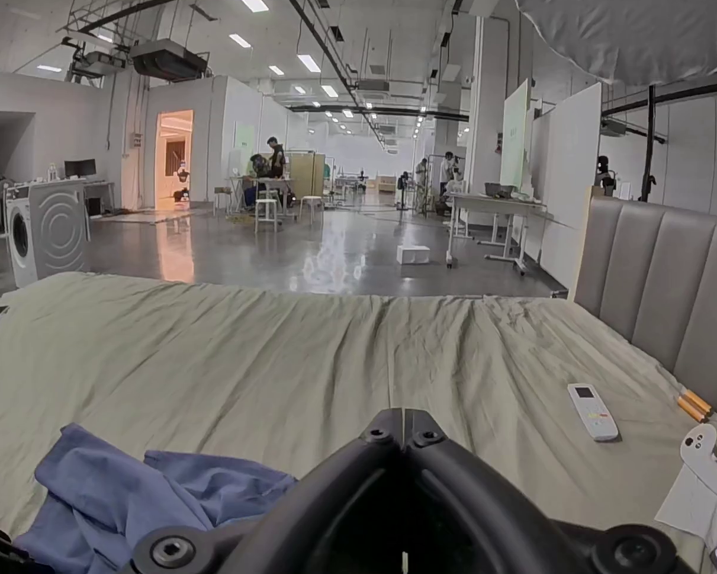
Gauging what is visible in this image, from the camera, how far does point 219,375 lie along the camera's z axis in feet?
1.847

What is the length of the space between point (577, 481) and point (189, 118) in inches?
329.62

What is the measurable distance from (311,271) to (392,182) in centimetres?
452.8

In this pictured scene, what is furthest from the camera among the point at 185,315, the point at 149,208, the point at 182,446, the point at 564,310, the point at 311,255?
the point at 149,208

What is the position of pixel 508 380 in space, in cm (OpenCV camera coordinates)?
(26.5, 17.2, 55.1)

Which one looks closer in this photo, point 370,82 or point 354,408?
point 354,408

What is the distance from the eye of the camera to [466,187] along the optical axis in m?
5.663

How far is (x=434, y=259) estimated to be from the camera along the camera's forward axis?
3.538m

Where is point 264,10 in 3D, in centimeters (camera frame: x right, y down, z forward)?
(-157.8, -405.1, 379.6)

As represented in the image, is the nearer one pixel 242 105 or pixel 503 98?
pixel 503 98

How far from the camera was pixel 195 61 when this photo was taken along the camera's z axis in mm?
5633

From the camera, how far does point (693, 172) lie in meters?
5.184

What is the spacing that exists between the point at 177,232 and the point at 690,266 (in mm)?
5493

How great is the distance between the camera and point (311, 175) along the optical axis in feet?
22.119

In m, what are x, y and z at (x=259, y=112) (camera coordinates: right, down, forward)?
(-2.469, -4.080, 7.138)

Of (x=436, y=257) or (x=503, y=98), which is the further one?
(x=503, y=98)

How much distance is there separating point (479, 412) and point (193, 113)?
7.975m

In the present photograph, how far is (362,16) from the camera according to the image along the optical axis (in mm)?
5874

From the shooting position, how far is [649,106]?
858 millimetres

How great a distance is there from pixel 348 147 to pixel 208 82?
3.524 m

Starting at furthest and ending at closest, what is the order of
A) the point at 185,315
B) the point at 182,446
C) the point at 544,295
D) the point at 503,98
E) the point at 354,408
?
1. the point at 503,98
2. the point at 544,295
3. the point at 185,315
4. the point at 354,408
5. the point at 182,446

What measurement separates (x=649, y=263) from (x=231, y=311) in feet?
3.395

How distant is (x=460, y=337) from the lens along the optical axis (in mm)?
726
